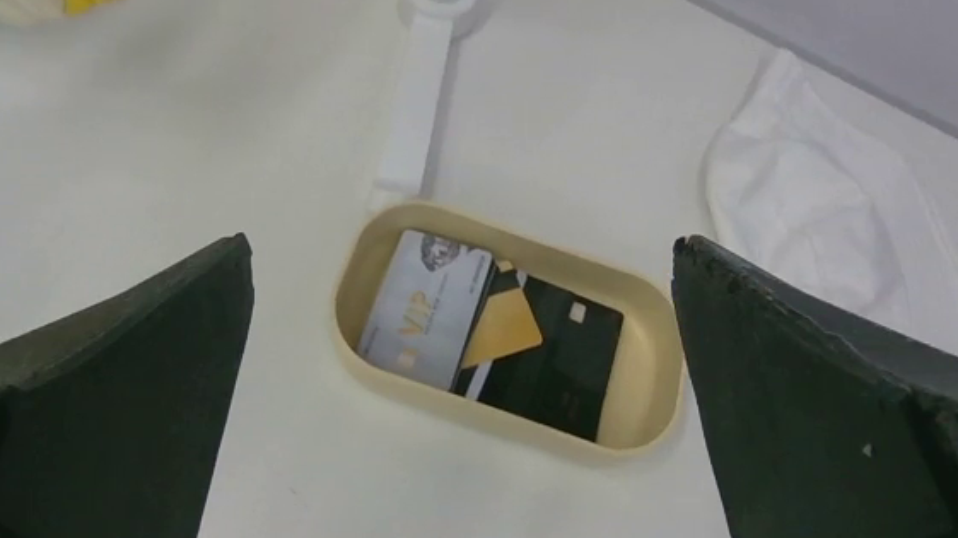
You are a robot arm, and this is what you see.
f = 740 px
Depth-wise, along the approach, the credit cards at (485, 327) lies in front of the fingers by 10.7 cm.
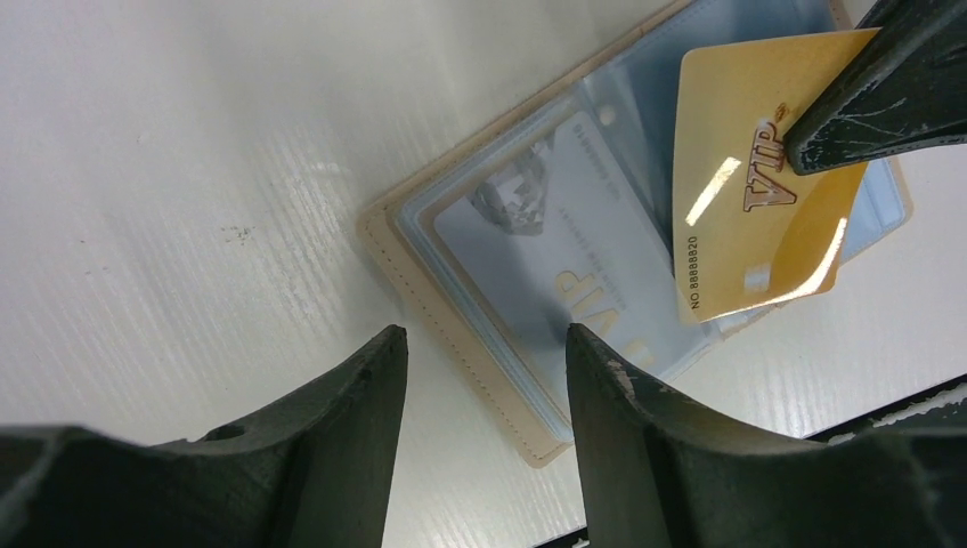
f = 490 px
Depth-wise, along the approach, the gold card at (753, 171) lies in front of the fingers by 2.7 cm.
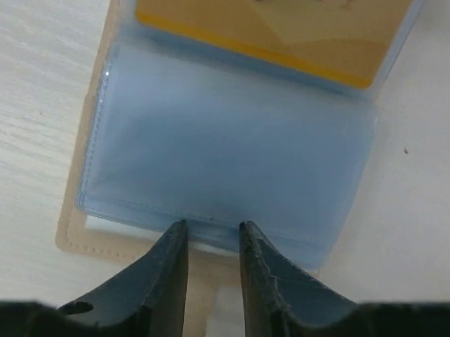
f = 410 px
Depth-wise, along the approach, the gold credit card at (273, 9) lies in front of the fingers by 4.6 cm.
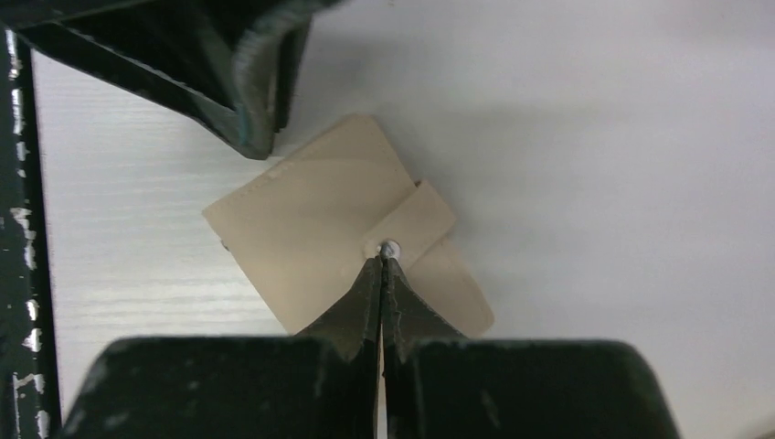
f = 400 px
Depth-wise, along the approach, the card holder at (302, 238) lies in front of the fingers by 1.4 cm.
